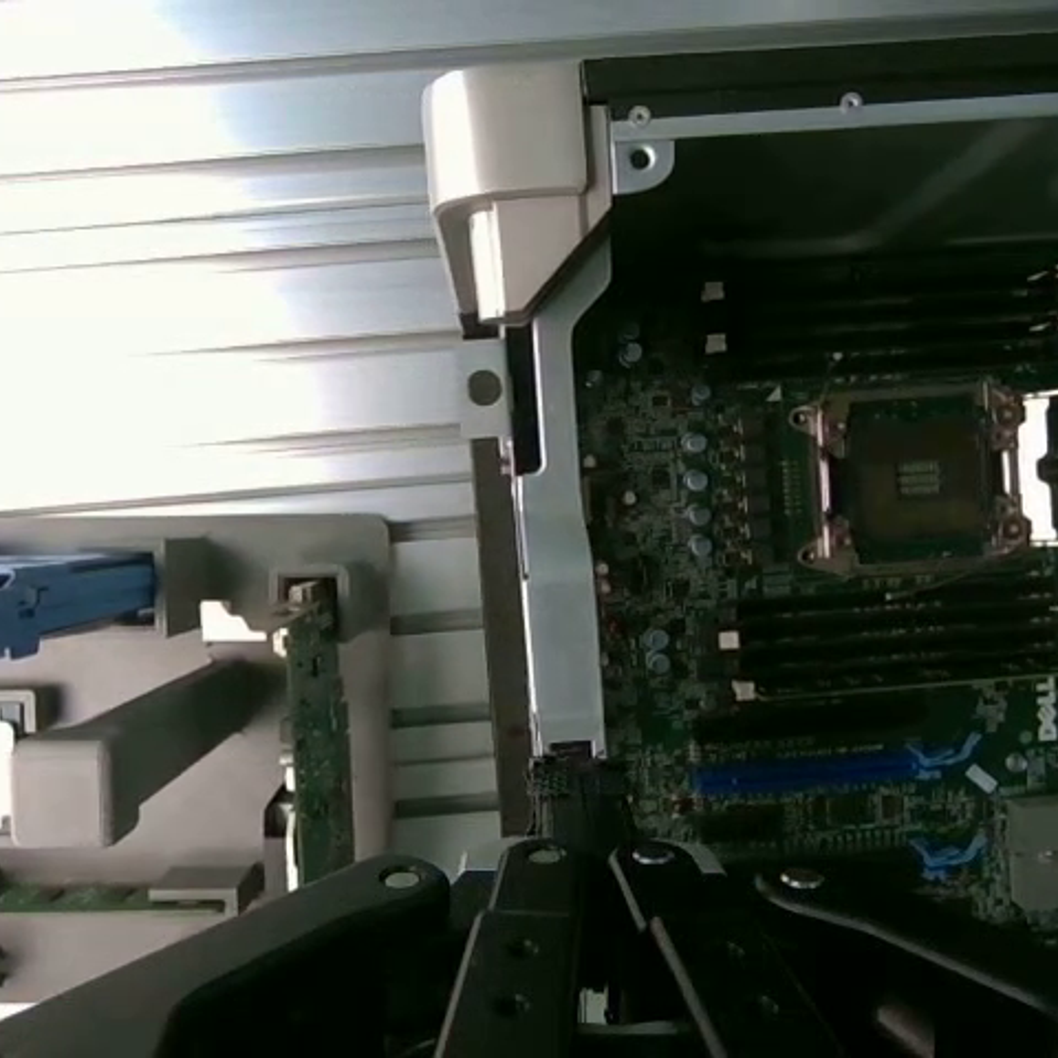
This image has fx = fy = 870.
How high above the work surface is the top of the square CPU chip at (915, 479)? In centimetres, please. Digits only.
2.0
